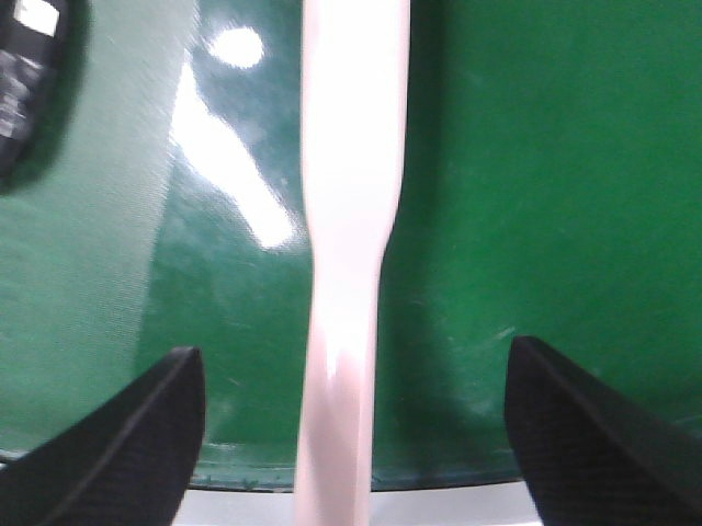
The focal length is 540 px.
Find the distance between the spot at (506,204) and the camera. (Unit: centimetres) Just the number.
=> 24.1
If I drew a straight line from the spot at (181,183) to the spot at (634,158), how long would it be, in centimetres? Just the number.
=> 20.2
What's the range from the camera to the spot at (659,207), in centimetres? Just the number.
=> 23.6
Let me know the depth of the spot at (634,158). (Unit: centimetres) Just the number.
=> 23.7
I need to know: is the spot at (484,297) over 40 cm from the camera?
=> no
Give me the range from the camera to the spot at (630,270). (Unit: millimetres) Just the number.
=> 238
